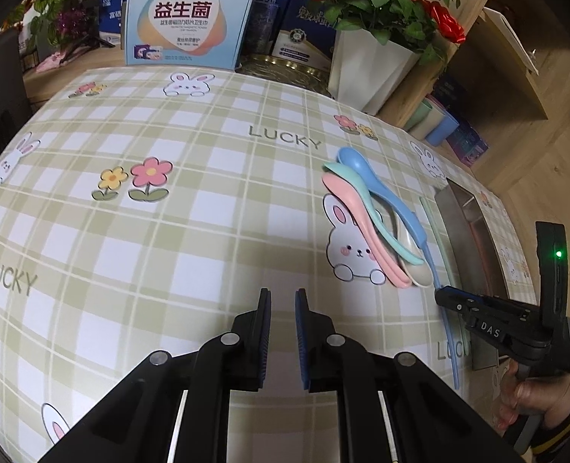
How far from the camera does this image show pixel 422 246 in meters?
0.22

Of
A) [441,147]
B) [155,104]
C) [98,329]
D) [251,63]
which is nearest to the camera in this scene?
[98,329]

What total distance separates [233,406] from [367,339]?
0.379 feet

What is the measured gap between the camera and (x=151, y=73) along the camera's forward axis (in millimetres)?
283

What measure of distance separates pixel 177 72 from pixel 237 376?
0.43 m

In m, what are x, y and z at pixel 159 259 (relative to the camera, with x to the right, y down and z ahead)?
(-0.091, 0.020, 0.152)

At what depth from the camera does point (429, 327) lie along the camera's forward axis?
0.19 meters

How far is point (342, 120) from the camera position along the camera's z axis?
34.6 centimetres

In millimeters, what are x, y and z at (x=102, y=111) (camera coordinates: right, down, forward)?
(-243, -163, 209)

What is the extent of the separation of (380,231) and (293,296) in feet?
0.35

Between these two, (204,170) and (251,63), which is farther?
(251,63)

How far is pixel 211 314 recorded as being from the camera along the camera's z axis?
0.475 feet

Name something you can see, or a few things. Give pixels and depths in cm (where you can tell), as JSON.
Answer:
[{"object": "tablecloth", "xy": [169, 229], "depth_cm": 16.6}, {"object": "light blue printed box", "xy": [188, 21]}]

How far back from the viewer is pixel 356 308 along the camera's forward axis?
0.591 feet

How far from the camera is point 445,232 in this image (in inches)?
11.14

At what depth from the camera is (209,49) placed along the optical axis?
0.35 meters

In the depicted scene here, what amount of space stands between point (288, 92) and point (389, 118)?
238 mm

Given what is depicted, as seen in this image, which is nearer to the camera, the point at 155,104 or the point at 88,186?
the point at 88,186
